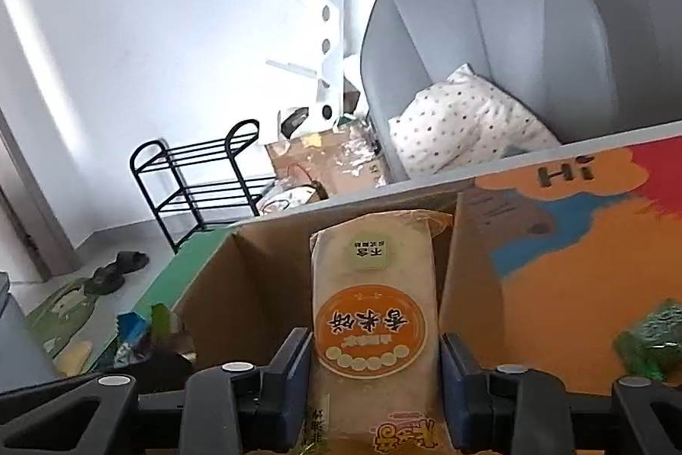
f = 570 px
Prompt: Can you estimate how far the orange label located at x=369, y=331 is from the box located at x=250, y=294 (millimeters)? Roughly is fine. Digits only.
Response: 260

Prompt: how wide would u say the orange label located at x=369, y=331 is
Measure in millimeters. Roughly is fine. Digits only.
Response: 27

Prompt: What's the camera's distance to the orange label located at x=369, y=331 (millimeters)? Roughly is fine. Digits only.
Response: 129

Prompt: From this vantage point, how far off is the box located at x=250, y=294 (millimeters)? Roughly is fine. Digits only.
Response: 373

